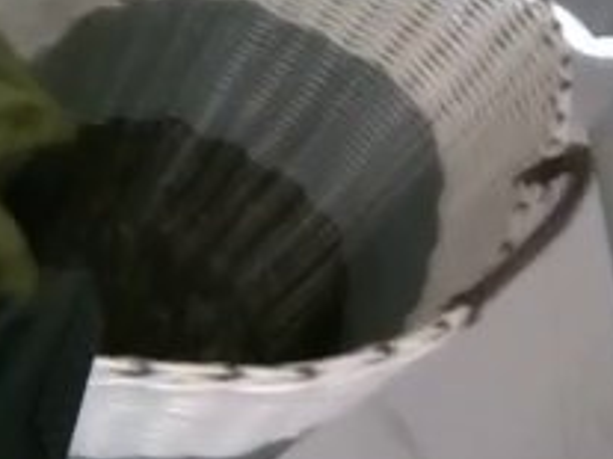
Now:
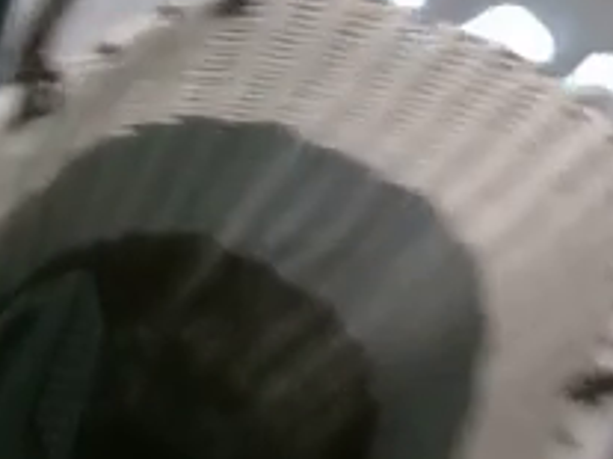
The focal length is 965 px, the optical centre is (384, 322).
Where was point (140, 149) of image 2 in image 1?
[127, 25]
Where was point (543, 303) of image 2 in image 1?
[489, 139]
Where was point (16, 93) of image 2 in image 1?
out of view
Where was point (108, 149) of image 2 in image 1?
[101, 20]
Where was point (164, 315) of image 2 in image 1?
[144, 210]
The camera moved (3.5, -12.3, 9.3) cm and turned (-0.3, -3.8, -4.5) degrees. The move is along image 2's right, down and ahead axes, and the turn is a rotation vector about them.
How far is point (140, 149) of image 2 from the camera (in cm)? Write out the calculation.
Same point in image 1: (127, 25)
Lens distortion: small
Without the rotation = (127, 25) rotated by (0.3, 3.8, 4.5) degrees = (218, 7)
Disparity in y = 7 - 149 = -142 px
Pixels from centre = 7 - 322 = -315 px
Depth = (focal length * move down - pixels from centre * move ahead) / disparity = (965 * (-12.3) - (-315) * 9.3) / (-142) = (-11869.5 - (-2929.5)) / (-142) = -8940 / (-142) = 63.0 cm
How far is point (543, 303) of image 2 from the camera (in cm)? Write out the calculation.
Same point in image 1: (489, 139)
Lens distortion: small
Without the rotation = (489, 139) rotated by (0.3, 3.8, 4.5) degrees = (569, 143)
Disparity in y = 143 - 303 = -160 px
Pixels from centre = 143 - 322 = -179 px
Depth = (focal length * move down - pixels from centre * move ahead) / disparity = (965 * (-12.3) - (-179) * 9.3) / (-160) = (-11869.5 - (-1664.7)) / (-160) = -10204.8 / (-160) = 63.8 cm
